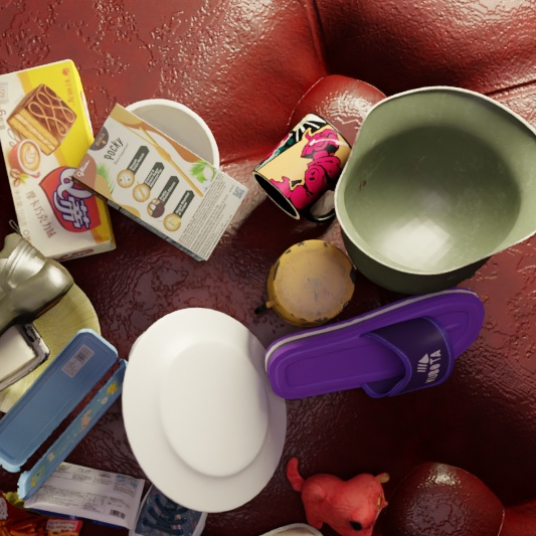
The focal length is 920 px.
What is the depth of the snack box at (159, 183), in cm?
110.2
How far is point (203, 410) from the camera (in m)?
1.076
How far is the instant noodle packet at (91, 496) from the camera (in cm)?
113.6
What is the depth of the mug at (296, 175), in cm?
112.6
